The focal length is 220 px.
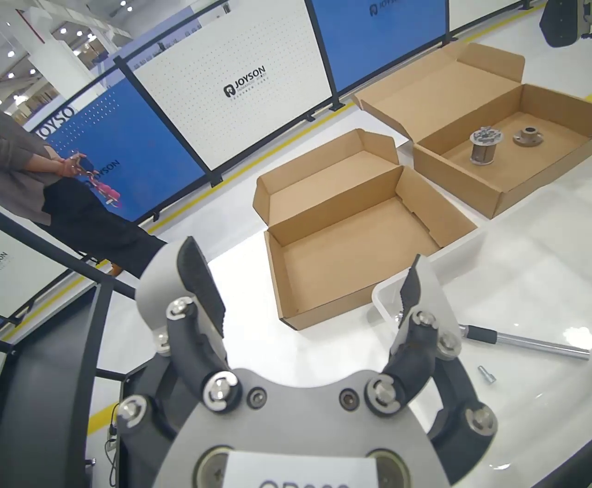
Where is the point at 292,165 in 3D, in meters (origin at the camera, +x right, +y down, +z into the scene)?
(-0.003, -0.215, 0.598)

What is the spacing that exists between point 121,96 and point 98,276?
69.00 inches

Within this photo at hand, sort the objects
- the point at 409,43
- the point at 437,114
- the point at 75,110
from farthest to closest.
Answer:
the point at 409,43
the point at 75,110
the point at 437,114

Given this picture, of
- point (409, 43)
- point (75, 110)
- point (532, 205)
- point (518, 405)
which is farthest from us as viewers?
point (409, 43)

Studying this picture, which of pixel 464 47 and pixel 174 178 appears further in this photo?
pixel 174 178

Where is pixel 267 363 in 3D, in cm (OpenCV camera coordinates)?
(-4.6, 20.4, 37.6)

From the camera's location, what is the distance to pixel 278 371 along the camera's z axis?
362 mm

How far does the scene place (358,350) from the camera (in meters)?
0.337

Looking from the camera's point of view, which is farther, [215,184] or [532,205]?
[215,184]

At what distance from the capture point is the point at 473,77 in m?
0.500

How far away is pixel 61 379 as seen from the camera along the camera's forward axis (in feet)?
1.103

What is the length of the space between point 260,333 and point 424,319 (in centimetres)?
37.9

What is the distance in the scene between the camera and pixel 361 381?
62mm

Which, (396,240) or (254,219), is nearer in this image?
(396,240)

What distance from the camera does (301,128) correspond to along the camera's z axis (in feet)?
6.983

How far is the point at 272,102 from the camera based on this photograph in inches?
75.04

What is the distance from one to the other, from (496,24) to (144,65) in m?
3.515

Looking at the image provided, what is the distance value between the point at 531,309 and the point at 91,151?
94.18 inches

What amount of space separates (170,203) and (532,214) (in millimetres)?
2311

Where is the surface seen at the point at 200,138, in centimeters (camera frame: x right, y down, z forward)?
(-78.7, -89.7, 183.4)

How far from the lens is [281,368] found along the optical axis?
363mm

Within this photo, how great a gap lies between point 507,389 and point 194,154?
7.167ft

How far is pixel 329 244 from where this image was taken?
1.562 ft
